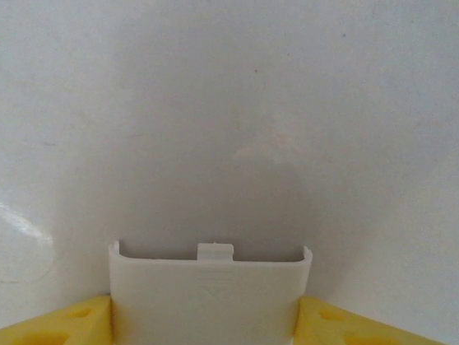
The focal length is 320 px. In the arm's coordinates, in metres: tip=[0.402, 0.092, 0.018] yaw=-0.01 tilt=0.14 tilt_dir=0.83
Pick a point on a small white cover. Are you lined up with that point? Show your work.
Small white cover: pixel (206, 305)
Spot straight below the gripper: (204, 313)
Error right in the picture ≈ -0.001 m
Error up in the picture ≈ 0.008 m
Picture right, in the arm's axes = (cos(yaw), sin(yaw)) = (cos(-0.01), sin(-0.01)) = (1.000, -0.010)
Picture up, in the arm's axes = (-sin(yaw), cos(yaw)) = (0.010, 1.000)
Move = error right × picture right + error up × picture up = -0.001 × (1.000, -0.010) + 0.008 × (0.010, 1.000) = (-0.001, 0.008) m
New position = tip + move = (0.402, 0.092) + (-0.001, 0.008) = (0.401, 0.100) m
Length of the move = √((-0.001)² + 0.008²) = 0.008 m
Lined up (within 0.02 m)? 0.008 < 0.02, so yes
